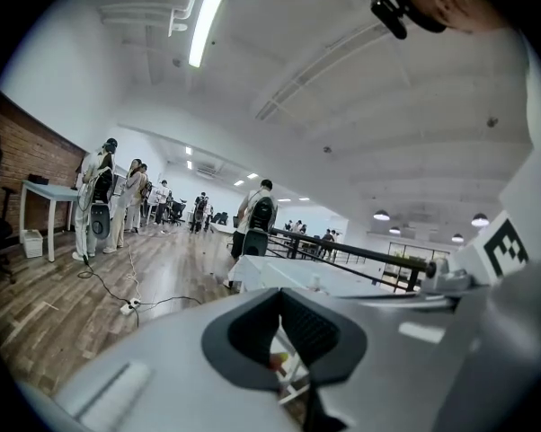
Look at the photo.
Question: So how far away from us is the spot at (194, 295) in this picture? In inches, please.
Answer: 52.3in

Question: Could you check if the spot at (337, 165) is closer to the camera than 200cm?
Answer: no

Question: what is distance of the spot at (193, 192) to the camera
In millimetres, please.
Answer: 4665mm

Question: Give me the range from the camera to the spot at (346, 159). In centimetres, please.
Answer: 340.0cm

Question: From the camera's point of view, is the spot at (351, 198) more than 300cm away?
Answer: yes

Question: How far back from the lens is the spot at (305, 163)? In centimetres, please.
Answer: 349.4cm

